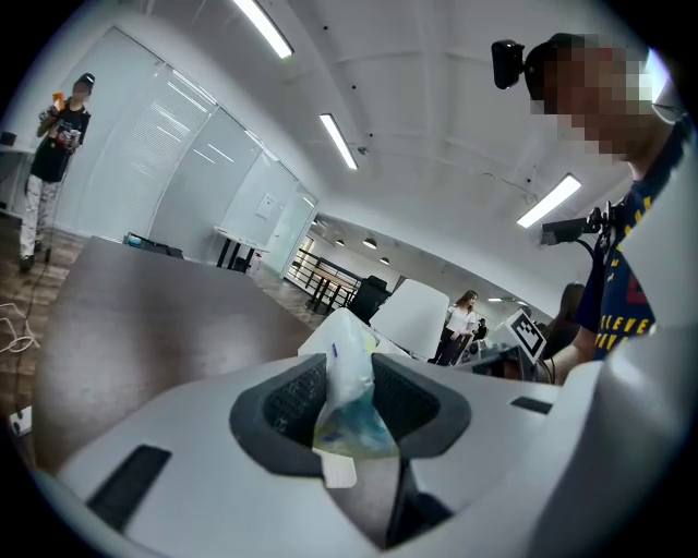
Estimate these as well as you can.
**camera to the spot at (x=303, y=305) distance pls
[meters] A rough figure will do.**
3.12

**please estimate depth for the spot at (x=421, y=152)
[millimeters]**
2585

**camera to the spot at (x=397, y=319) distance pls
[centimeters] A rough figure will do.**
40

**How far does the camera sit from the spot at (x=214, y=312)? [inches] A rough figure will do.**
17

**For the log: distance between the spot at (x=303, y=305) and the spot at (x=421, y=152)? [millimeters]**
3809

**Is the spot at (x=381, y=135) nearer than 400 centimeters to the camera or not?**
Yes

